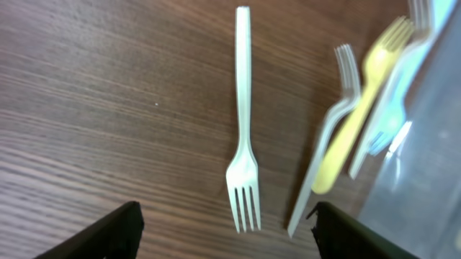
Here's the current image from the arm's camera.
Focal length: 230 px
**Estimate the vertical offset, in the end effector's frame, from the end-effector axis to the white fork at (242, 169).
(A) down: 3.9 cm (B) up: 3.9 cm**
A

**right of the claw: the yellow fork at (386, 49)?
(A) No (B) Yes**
B

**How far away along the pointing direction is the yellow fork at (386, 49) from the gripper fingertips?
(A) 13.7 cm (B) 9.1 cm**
A

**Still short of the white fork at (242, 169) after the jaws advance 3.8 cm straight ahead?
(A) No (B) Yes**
B

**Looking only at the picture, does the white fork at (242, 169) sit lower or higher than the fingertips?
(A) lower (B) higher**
B

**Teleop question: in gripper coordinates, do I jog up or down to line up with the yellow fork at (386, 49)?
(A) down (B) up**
B

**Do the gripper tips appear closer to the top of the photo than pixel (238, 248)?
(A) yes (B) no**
A

